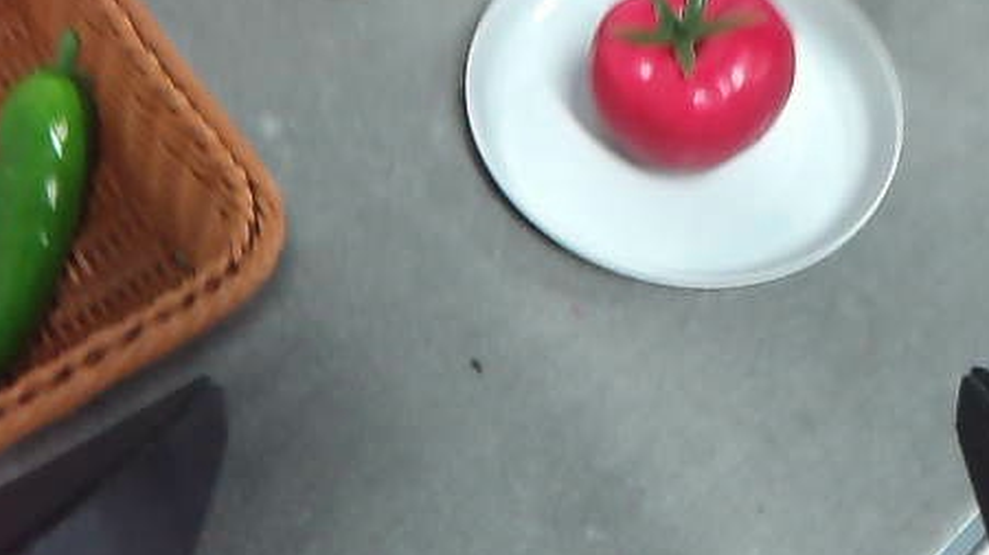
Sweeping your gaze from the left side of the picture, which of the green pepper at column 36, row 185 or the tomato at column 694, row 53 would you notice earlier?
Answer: The green pepper
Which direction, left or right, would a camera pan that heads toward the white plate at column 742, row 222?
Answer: Right
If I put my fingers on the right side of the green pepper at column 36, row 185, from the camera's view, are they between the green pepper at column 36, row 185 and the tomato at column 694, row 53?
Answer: Yes
